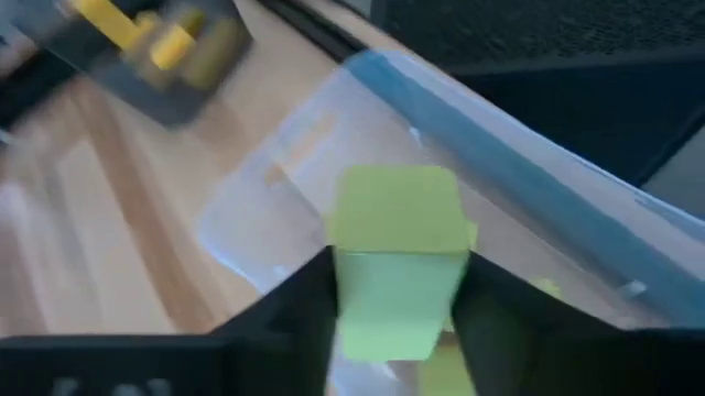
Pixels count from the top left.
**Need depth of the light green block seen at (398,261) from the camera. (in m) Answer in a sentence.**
In camera coordinates, the light green block seen at (398,261) has a depth of 0.082 m.

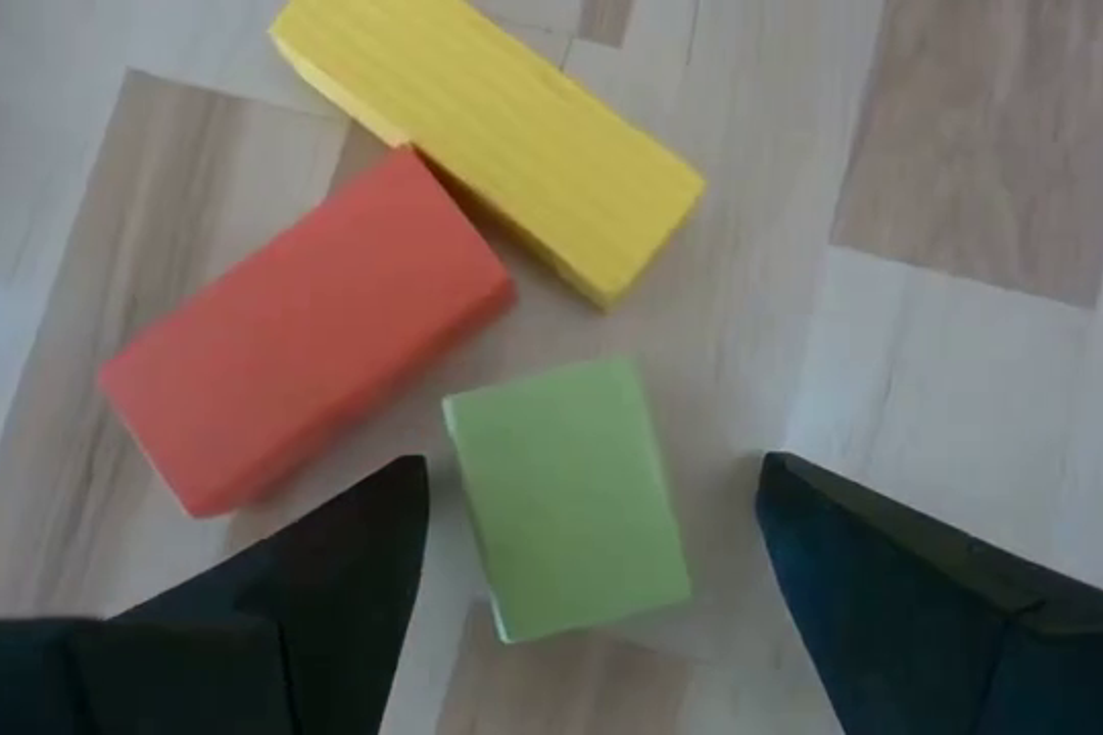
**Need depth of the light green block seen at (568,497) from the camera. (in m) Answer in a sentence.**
In camera coordinates, the light green block seen at (568,497) has a depth of 0.094 m.

